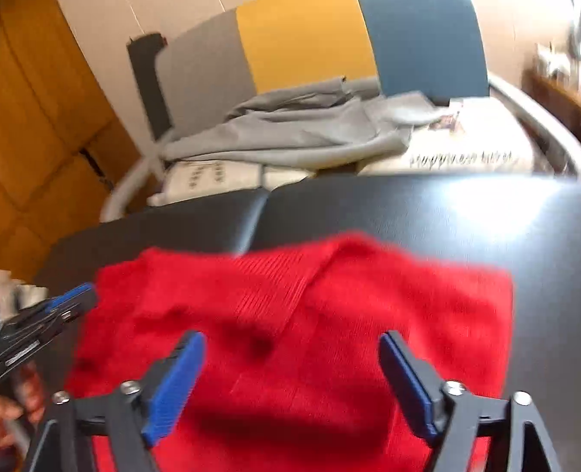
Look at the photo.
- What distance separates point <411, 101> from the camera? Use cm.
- 55.5cm
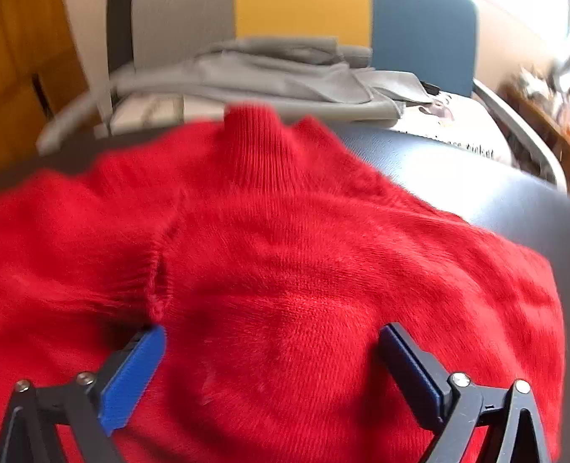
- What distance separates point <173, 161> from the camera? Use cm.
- 19.3cm
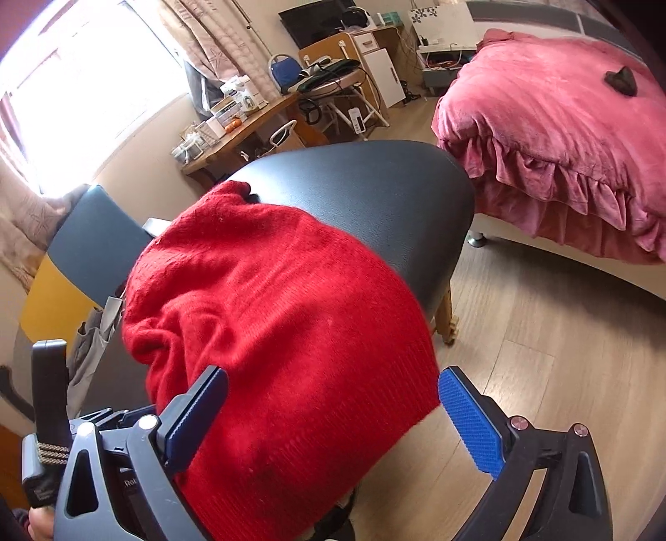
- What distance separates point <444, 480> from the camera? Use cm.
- 42.4cm
